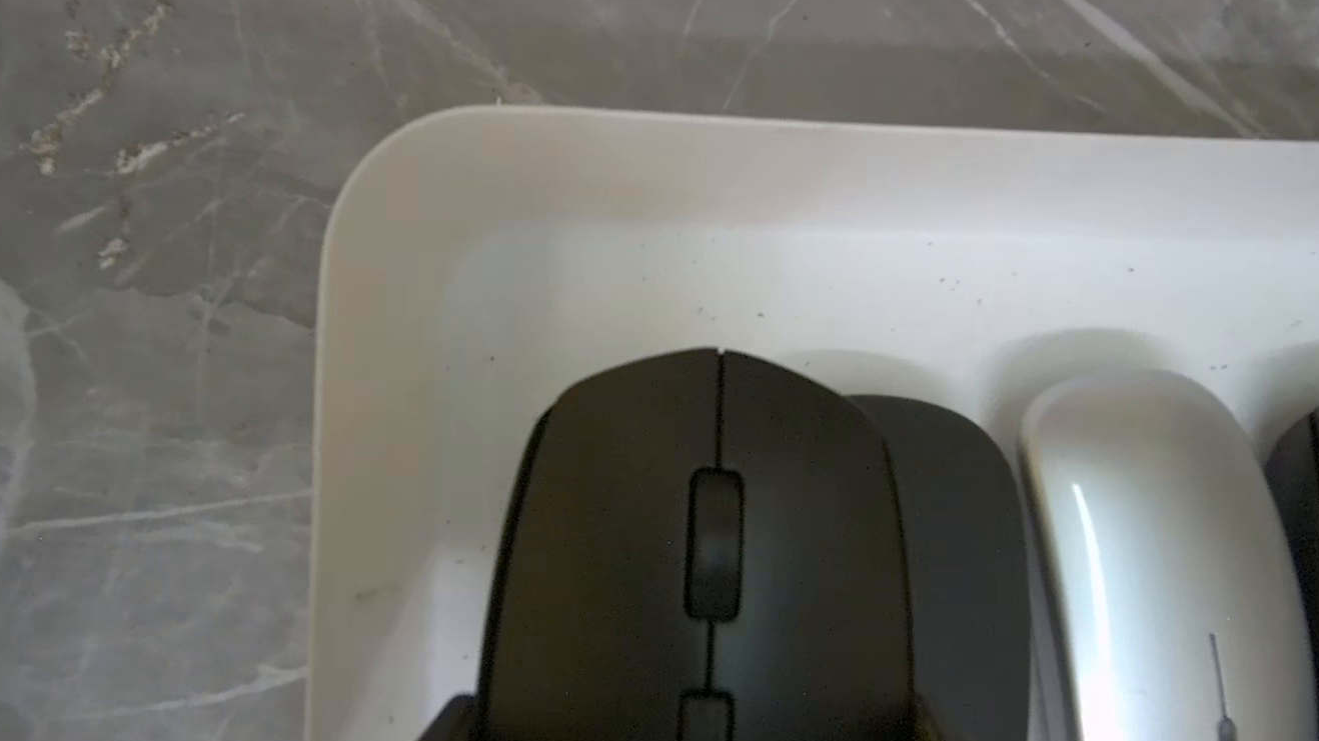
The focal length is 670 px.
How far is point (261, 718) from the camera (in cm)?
14.7
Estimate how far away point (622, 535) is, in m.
0.087
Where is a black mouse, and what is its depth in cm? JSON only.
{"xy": [698, 682], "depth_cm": 8.2}
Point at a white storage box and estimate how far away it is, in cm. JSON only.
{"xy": [544, 244], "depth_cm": 15.9}
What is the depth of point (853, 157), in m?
0.132
